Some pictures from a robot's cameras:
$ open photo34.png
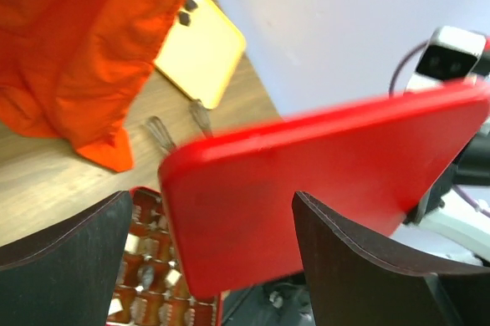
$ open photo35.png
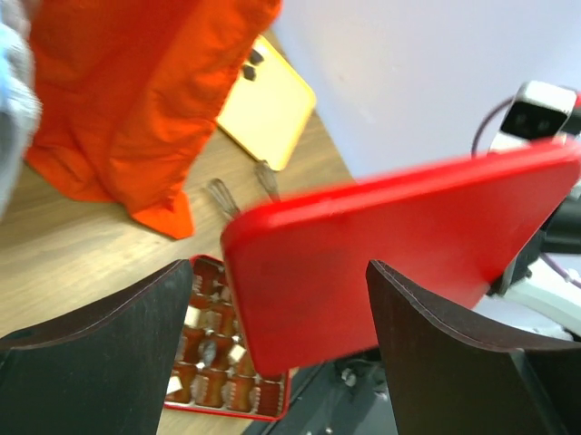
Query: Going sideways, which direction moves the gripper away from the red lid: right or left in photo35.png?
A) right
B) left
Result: B) left
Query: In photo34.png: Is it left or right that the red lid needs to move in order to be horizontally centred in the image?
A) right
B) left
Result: B) left
